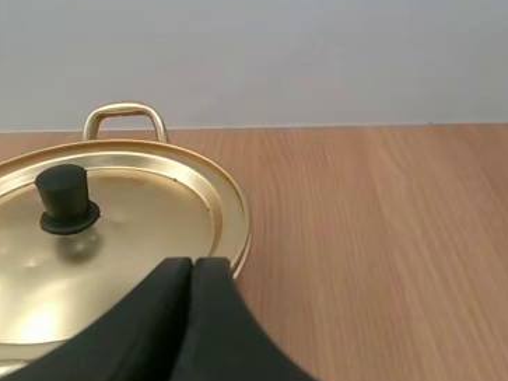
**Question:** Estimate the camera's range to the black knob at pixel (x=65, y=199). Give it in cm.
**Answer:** Approx. 24 cm.

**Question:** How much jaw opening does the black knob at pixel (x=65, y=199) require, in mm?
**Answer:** Approx. 20 mm.

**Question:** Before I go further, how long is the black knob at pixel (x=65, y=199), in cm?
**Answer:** Approx. 3 cm.

